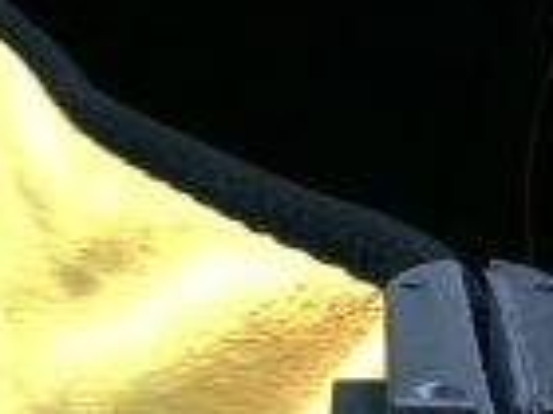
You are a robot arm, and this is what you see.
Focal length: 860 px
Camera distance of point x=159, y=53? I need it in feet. ~4.1 feet
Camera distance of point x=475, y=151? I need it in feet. ~5.1 feet
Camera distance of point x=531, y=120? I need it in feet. ~5.0 feet
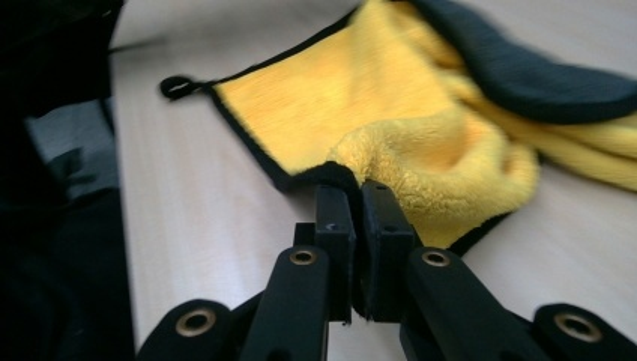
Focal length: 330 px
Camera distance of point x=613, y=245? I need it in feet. ~0.5 feet
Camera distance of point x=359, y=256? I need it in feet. ~0.3 feet
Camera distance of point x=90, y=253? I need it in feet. ~0.9 feet
